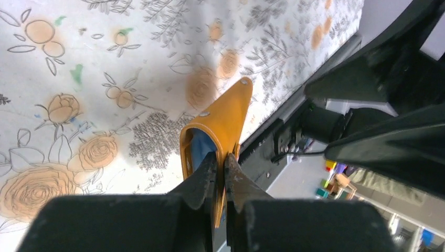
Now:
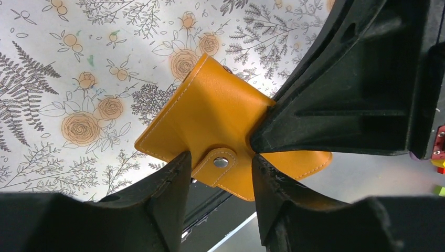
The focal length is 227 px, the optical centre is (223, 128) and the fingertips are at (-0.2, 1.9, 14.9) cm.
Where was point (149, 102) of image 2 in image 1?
[154, 138]
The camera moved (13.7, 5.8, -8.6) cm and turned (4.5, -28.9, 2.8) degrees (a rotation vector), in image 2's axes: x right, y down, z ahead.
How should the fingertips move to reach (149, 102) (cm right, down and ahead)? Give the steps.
In image 1: (154, 138)
Lens distortion: small
With the camera's turn undone = (154, 138) rotated by (-4.5, 28.9, -2.8) degrees = (272, 156)
Disparity in x = 272 − 149 = 123 px
Pixels from centre = 272 − 223 = 49 px
Depth = (focal length × move right − pixels from centre × move ahead) / disparity = (227 × 13.7 − 49 × (-8.6)) / 123 = (3109.9 − (-421.4)) / 123 = 3531.3 / 123 = 28.7 cm
Right of the camera = (x − centre x) × depth / focal length = (149 − 223) × 28.7 / 227 = -9.4 cm
Down from the camera = (y − centre y) × depth / focal length = (102 − 128) × 28.7 / 227 = -3.3 cm
Offset = (right, down, depth) − fingertips = (-9.4, -3.3, 28.7) − (-0.2, 1.9, 14.9) = (-9.2, -5.2, 13.8) cm
Between the fingers? no
